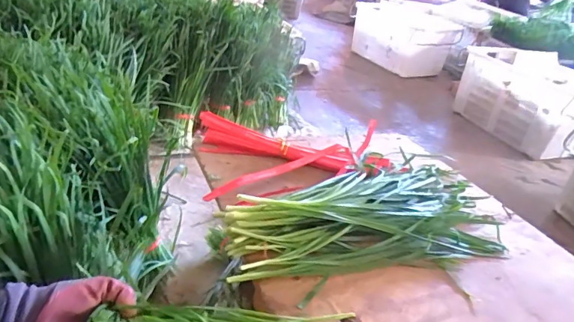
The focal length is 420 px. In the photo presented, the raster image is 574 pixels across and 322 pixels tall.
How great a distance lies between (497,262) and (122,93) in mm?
765

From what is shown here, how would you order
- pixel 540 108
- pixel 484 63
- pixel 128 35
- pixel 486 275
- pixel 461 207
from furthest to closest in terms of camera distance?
pixel 484 63
pixel 540 108
pixel 128 35
pixel 461 207
pixel 486 275

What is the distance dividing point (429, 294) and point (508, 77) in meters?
2.017

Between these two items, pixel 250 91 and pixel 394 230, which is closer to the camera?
pixel 394 230

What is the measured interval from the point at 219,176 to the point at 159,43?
936 mm

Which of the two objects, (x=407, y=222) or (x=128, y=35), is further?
(x=128, y=35)

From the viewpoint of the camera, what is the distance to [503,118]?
7.226 feet

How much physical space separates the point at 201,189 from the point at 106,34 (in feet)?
2.014

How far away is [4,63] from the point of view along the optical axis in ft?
2.546

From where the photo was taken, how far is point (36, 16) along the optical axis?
1.241 metres

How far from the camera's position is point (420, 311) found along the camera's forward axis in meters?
0.513

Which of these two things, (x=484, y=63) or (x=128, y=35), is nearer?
(x=128, y=35)

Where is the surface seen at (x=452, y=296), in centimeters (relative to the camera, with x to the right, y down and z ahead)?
(21.6, 17.7, 54.3)

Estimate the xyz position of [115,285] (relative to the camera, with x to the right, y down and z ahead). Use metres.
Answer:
(-0.189, 0.137, 0.459)

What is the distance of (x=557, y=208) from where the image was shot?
162.8cm

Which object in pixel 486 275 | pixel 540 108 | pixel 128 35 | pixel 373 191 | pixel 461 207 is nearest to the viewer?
pixel 486 275

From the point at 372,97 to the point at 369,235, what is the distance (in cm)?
191.5

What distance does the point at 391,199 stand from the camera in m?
0.670

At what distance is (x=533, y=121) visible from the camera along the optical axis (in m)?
2.087

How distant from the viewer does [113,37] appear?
1.391 metres

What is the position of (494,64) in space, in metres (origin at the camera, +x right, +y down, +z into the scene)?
(1.149, -0.536, 2.302)

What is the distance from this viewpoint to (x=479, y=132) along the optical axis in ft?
7.572

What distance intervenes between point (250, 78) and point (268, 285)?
1.221 metres
